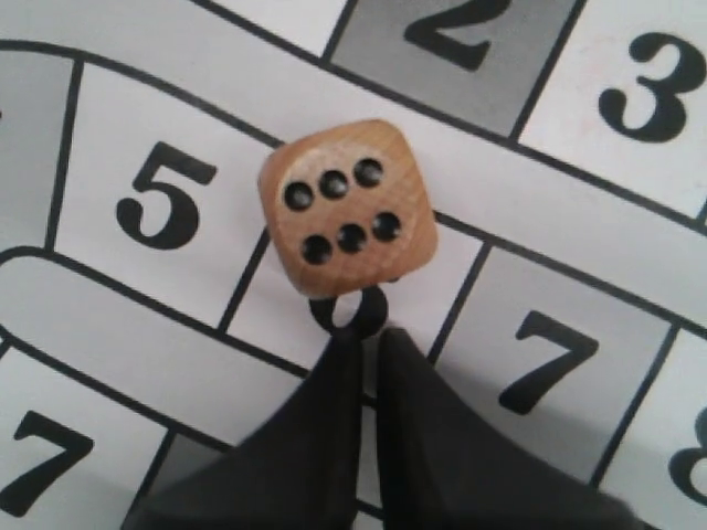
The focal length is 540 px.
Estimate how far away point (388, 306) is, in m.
0.12
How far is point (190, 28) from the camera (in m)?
0.12
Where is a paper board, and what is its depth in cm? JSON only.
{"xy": [134, 332], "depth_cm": 12.7}
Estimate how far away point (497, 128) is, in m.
0.12
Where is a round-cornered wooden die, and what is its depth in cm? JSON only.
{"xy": [348, 211], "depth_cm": 9.5}
